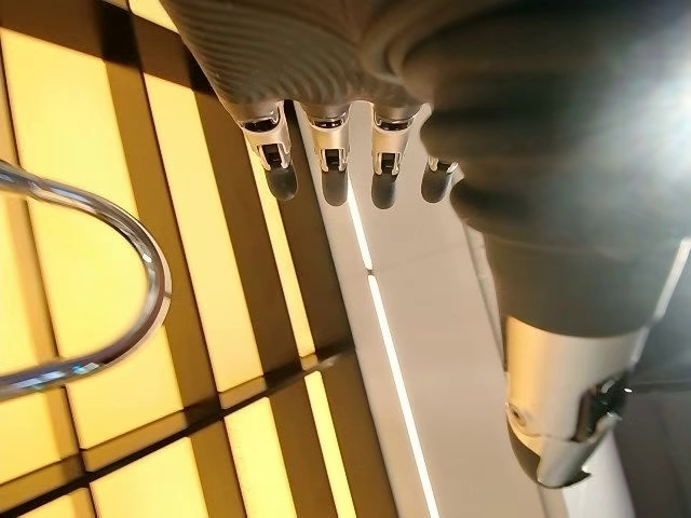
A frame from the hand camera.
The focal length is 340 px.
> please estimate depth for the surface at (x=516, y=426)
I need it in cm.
7.7cm.
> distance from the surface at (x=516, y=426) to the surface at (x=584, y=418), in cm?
1.4cm.
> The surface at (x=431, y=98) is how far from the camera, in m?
0.058m.
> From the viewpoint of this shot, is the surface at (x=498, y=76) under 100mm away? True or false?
True.
